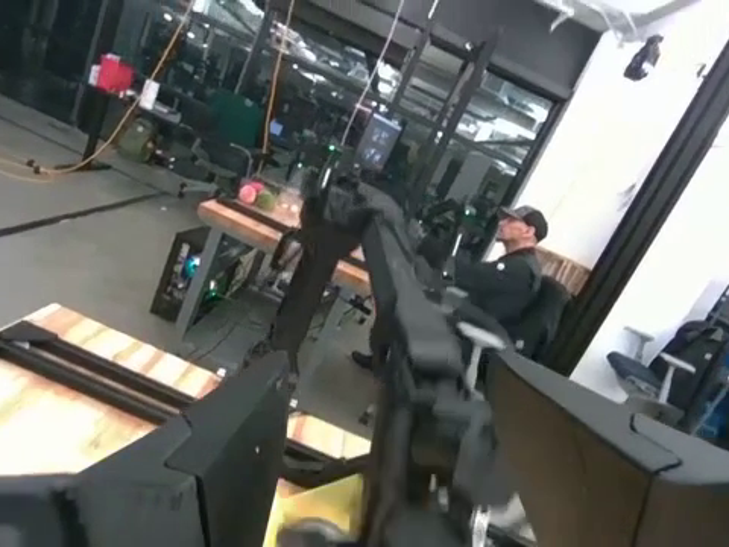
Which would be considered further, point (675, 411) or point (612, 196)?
point (612, 196)

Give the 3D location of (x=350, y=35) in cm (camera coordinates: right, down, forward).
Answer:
(-13.5, -213.7, 442.3)

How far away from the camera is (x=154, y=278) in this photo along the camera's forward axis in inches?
121.95

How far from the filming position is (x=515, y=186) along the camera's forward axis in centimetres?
474.2

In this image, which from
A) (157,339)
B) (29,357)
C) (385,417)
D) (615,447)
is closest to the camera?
(615,447)

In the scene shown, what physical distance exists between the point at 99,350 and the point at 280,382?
2.799 feet

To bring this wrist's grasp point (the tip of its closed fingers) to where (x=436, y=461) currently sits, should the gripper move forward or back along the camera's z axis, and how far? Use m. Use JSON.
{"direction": "forward", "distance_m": 0.268}

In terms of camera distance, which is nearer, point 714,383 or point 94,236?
point 94,236

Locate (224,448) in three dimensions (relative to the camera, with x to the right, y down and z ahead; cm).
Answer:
(-1.8, 2.3, 6.3)

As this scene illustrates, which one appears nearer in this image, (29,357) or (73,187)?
(29,357)

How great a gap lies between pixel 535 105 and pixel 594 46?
0.71 m

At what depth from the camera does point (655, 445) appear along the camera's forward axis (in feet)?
0.21

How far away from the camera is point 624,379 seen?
4.09 metres

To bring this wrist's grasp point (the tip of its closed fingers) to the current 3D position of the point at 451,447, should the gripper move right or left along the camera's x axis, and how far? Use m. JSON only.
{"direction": "right", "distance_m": 0.058}

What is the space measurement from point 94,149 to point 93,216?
1.31m

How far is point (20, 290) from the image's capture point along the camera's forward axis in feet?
7.81

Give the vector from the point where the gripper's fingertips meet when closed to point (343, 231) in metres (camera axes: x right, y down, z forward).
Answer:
(-0.033, -0.070, 0.480)

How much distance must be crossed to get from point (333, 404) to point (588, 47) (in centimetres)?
401.2

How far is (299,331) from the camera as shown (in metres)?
0.68

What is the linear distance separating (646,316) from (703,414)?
0.84 metres

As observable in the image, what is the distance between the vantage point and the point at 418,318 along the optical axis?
45.9 cm

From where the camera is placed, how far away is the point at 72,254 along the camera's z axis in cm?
294.3

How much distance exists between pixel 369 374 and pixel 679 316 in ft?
8.49

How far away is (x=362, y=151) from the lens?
11.064 ft

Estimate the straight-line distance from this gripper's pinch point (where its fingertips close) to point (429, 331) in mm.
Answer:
345

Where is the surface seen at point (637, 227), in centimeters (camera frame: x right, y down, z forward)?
(34.2, -5.8, 62.4)

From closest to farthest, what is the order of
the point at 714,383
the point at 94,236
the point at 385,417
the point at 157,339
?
the point at 385,417, the point at 157,339, the point at 94,236, the point at 714,383
